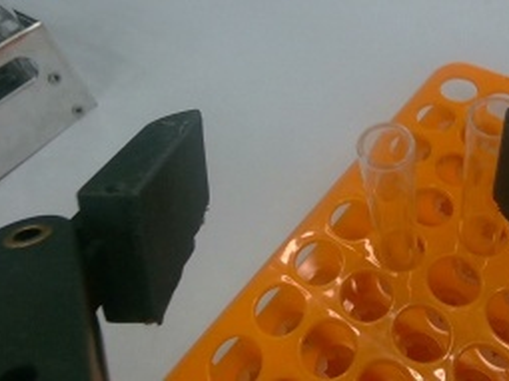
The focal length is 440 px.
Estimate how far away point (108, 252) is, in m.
0.072
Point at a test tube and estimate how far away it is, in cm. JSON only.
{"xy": [388, 142], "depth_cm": 11.7}
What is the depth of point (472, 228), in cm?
16.5
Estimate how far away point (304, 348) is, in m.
0.146
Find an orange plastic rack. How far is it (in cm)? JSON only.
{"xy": [466, 318], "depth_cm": 14.5}
